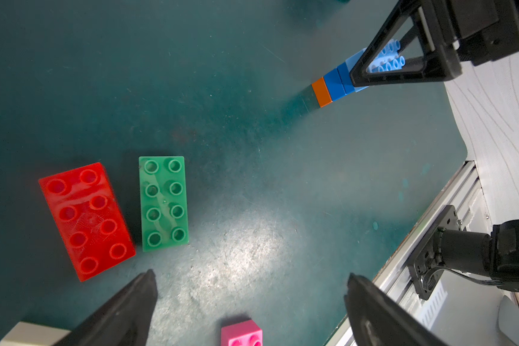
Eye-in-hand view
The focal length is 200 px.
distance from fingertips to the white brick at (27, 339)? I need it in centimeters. 13.2 cm
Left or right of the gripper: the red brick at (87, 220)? left
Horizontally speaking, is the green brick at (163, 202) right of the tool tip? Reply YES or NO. NO
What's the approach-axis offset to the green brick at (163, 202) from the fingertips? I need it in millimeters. 59 mm
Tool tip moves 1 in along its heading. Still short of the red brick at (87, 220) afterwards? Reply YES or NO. YES
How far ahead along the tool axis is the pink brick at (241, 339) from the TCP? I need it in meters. 0.026 m
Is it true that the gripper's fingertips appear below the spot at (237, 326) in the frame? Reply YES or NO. NO
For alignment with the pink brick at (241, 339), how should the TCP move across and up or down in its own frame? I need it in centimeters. 0.9 cm left and 9.6 cm down
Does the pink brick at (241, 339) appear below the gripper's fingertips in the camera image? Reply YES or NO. YES
